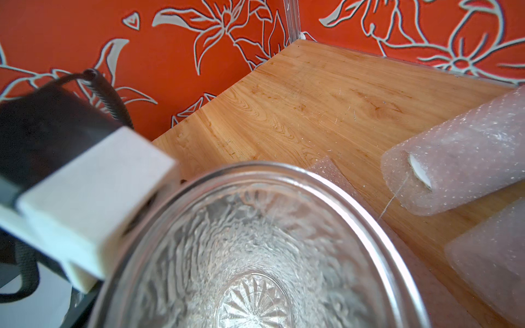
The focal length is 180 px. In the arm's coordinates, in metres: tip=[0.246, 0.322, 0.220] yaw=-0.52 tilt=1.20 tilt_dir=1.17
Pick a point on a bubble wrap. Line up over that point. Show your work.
Bubble wrap: at (469, 153)
Spot straight below the gripper: (302, 306)
Gap right in the picture ≈ 0.222 m
Gap up in the picture ≈ 0.125 m
Picture right, in the arm's axes = (cos(yaw), sin(yaw)) = (cos(-0.52), sin(-0.52)) = (0.868, -0.497)
Picture up, in the arm's axes = (-sin(yaw), cos(yaw)) = (0.497, 0.868)
Move = gap right * picture right + gap up * picture up = 0.222 * (0.868, -0.497) + 0.125 * (0.497, 0.868) = (0.255, -0.002) m
Target = tip + move = (0.246, 0.322) + (0.255, -0.002) = (0.501, 0.320) m
Length of the move = sqrt(0.255^2 + (-0.002)^2) = 0.255 m
Lined up already (within 0.02 m)? 0.255 >= 0.02, so no
